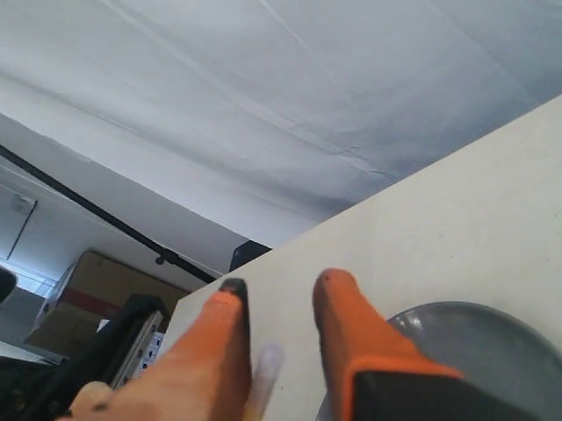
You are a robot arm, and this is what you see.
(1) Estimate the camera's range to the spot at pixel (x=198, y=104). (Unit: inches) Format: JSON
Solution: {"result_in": 27.3}
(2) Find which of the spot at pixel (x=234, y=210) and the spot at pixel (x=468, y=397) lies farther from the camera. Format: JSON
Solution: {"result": "spot at pixel (x=234, y=210)"}
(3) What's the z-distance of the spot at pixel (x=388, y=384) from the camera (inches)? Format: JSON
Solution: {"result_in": 2.6}
